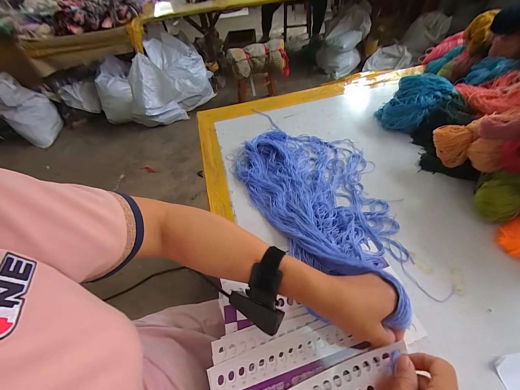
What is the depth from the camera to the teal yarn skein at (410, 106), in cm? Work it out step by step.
Edge pixels: (382, 127), (443, 77)
Real span across the line of sight ≈ 19.5 cm
Span in the image = √((443 - 382)² + (127 - 77)²) = 79 px
Focal length ≈ 240 px
Depth = focal length × real span / span in the image = 240 × 19.5 / 79 = 59.2 cm
